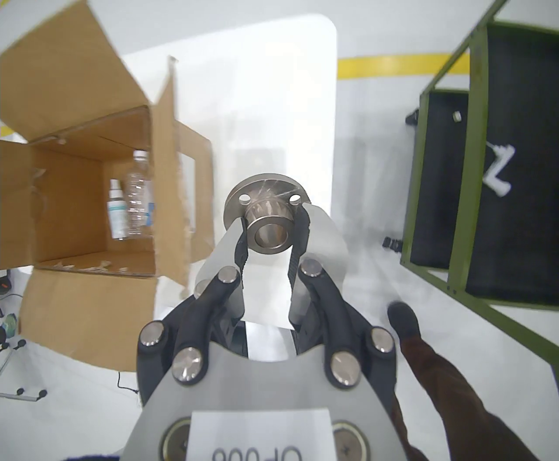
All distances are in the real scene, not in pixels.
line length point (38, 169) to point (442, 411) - 1116 millimeters.
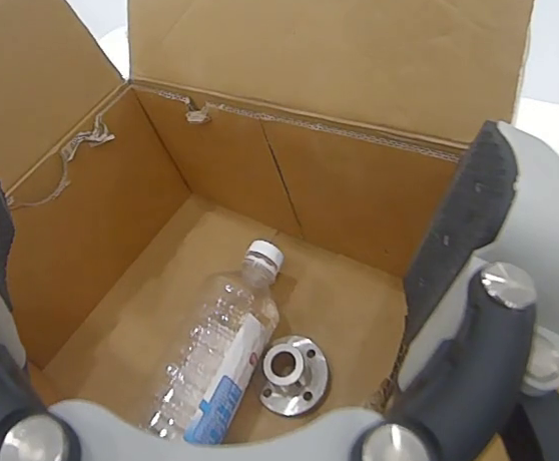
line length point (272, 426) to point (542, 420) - 299 millimeters.
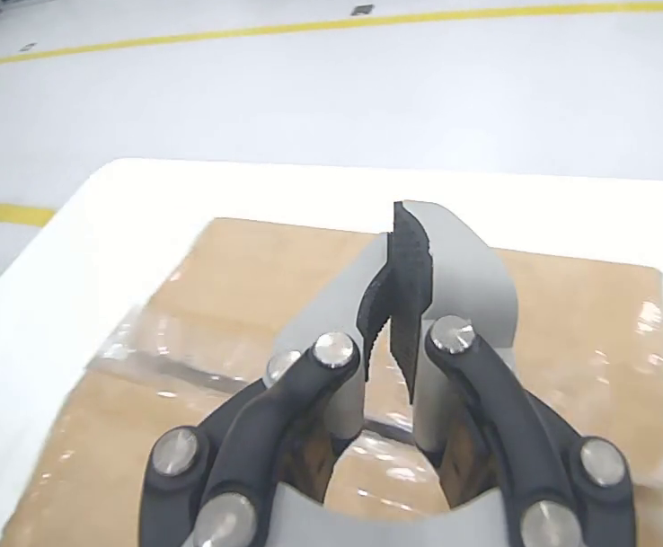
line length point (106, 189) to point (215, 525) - 772 millimeters.
